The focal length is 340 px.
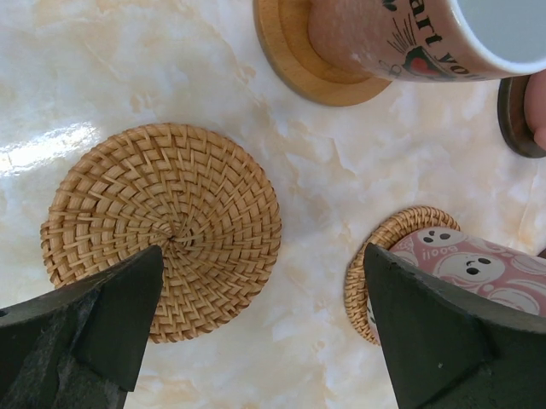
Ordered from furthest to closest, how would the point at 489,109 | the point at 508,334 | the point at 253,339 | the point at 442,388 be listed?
the point at 489,109 → the point at 253,339 → the point at 442,388 → the point at 508,334

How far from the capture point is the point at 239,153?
0.161 metres

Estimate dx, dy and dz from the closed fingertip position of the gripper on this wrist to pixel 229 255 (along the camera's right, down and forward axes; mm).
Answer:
(-18, 4, 20)

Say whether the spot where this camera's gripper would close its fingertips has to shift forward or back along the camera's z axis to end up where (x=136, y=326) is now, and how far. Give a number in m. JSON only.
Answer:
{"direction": "back", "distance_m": 0.031}

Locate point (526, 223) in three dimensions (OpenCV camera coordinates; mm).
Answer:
(201, 13, 262)

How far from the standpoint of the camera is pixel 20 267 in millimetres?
141

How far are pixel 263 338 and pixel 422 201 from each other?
0.133 m

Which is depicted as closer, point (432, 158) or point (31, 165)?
point (31, 165)

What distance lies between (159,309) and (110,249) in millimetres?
39

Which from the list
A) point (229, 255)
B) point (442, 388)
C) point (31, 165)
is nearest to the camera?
point (442, 388)

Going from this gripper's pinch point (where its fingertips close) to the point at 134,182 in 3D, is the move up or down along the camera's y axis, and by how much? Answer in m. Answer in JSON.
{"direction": "up", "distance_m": 0.031}

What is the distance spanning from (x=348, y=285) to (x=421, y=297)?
11.1 cm

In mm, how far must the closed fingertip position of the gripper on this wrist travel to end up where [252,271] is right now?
31

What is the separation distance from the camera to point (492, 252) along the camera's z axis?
16.3cm

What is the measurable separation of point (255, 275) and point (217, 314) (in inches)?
1.12

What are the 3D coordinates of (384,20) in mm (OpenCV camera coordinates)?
(33, -56, 99)

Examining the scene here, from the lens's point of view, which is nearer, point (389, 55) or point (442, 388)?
point (442, 388)

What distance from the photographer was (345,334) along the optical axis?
21.7cm

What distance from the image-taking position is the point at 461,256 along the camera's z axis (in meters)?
0.166

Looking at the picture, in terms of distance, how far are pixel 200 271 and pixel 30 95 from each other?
4.06 inches

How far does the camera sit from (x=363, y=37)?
114 mm

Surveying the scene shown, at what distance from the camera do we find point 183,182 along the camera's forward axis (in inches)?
6.04

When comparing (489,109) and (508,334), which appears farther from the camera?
(489,109)

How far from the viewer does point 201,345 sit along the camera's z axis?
18.1 cm

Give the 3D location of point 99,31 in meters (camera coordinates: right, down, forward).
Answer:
(-0.070, -0.071, 0.133)

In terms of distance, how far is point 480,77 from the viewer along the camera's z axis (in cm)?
10.0

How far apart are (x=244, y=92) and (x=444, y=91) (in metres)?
0.128
